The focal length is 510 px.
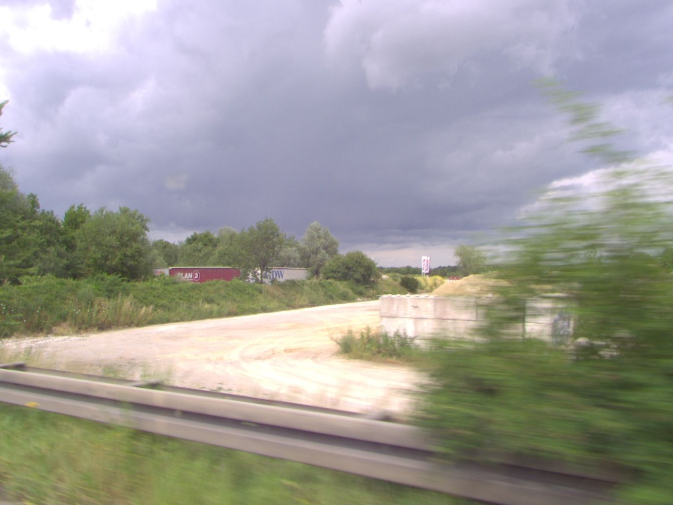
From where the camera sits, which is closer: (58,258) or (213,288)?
(58,258)

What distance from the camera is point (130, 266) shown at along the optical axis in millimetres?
49924

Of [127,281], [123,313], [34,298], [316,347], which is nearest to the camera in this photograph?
[316,347]

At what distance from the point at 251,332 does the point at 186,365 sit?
13525 mm

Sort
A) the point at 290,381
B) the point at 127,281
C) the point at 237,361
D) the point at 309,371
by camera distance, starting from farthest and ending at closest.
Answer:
the point at 127,281
the point at 237,361
the point at 309,371
the point at 290,381

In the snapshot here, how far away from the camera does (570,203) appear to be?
228 centimetres

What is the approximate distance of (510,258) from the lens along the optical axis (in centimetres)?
272

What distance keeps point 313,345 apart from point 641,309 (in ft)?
76.4

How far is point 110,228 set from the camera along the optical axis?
1922 inches

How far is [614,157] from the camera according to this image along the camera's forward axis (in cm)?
254

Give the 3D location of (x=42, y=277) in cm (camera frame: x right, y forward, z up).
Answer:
(-2285, 3765, -185)

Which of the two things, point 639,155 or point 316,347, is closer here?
point 639,155

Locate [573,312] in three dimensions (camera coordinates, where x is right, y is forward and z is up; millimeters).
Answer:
(980, 2179, -242)

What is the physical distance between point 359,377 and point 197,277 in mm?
47197

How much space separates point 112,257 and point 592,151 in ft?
170

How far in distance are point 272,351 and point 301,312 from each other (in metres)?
27.4

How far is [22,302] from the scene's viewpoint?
3188cm

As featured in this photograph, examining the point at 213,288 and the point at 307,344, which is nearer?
the point at 307,344

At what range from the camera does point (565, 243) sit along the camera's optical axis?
86.1 inches

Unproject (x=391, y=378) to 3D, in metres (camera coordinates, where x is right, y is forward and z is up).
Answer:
(1.75, 16.40, -3.94)

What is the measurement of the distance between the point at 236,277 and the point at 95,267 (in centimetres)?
1776

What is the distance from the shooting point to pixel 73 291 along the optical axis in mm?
37162

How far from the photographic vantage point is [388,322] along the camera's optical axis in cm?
2097
